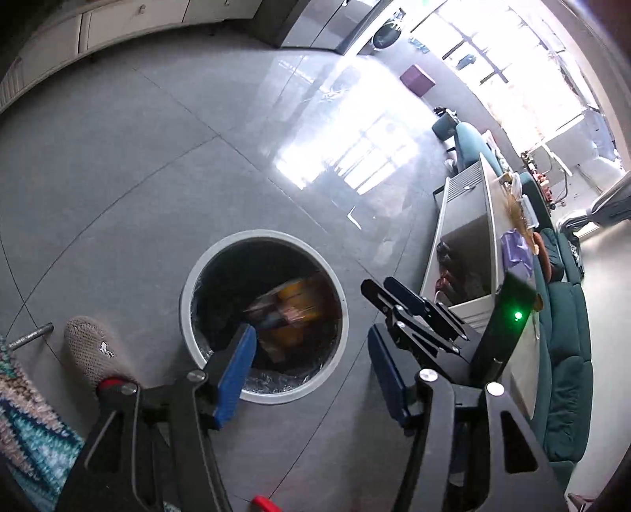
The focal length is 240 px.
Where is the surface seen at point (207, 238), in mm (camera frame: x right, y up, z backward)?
(-263, 68, -566)

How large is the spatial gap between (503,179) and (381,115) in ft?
3.03

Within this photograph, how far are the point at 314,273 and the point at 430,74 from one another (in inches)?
144.78

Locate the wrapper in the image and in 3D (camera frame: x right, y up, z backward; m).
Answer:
(292, 307), at (-0.034, -0.073, -0.409)

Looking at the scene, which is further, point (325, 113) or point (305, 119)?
point (325, 113)

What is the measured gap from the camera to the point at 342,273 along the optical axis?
738 mm

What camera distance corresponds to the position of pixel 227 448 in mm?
410

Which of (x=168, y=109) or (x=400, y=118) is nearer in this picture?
(x=168, y=109)

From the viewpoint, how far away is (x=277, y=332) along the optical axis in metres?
0.41

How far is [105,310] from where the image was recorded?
1.266ft

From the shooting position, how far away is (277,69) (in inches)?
40.14

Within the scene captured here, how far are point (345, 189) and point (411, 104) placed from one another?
6.787ft

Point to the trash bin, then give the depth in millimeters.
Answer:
[189,284], 274 millimeters

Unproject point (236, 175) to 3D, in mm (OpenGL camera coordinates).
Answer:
(-227, 269, -669)

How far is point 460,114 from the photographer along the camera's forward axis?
2.52 m

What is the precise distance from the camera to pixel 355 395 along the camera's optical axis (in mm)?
615

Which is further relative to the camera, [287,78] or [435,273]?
[287,78]

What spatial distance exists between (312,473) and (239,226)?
2.314ft

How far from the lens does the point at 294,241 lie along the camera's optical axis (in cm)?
37.2
